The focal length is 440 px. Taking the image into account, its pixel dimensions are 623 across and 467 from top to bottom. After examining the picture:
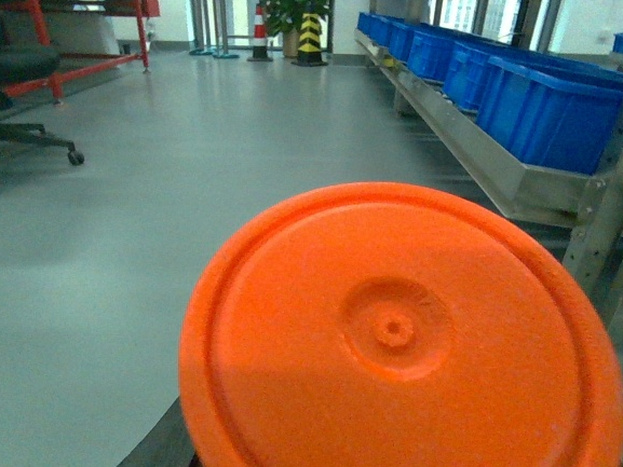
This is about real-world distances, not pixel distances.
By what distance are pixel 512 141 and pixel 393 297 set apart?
97.0 cm

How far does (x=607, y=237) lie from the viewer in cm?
81.5

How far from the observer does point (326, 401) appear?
0.07 m

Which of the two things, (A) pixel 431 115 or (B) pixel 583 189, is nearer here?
(B) pixel 583 189

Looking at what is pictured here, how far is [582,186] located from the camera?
82.4cm

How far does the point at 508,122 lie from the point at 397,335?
101.3 centimetres

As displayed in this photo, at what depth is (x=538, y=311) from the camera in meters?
0.07

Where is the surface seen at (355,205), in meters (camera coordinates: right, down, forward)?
(0.007, -0.005, 0.072)

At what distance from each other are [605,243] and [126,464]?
95.0 cm

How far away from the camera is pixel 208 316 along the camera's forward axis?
0.07 meters

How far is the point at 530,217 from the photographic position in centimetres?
88.1

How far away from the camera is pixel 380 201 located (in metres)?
0.07

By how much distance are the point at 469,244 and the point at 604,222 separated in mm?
893

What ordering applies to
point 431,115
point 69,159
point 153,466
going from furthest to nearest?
point 69,159 > point 431,115 > point 153,466

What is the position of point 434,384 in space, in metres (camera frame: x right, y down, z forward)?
(0.019, 0.024, 0.068)

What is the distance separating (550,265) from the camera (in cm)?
6.9

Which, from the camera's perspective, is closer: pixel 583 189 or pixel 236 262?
pixel 236 262

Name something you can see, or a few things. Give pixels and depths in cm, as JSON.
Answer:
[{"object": "round orange capacitor", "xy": [398, 348], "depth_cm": 6.9}]
